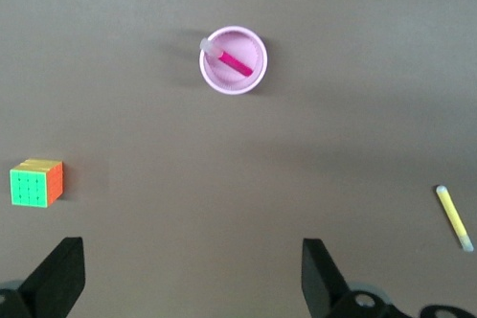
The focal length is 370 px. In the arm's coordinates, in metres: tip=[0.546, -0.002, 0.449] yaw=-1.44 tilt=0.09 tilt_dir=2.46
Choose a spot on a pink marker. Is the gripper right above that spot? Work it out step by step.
Pink marker: pixel (208, 47)
Spot straight below the gripper: (227, 117)
Offset right in the picture ≈ -0.020 m
Offset up in the picture ≈ 0.109 m
Picture right, in the arm's axes = (cos(yaw), sin(yaw)) = (cos(-1.44), sin(-1.44)) = (0.130, -0.991)
Picture up, in the arm's axes = (-sin(yaw), cos(yaw)) = (0.991, 0.130)
Move = offset right * picture right + offset up * picture up = -0.020 * (0.130, -0.991) + 0.109 * (0.991, 0.130) = (0.105, 0.034) m
New position = tip + move = (0.546, -0.002) + (0.105, 0.034) = (0.651, 0.032) m
Length of the move = sqrt(0.105^2 + 0.034^2) = 0.110 m
Lined up (within 0.02 m)? 0.110 >= 0.02, so no
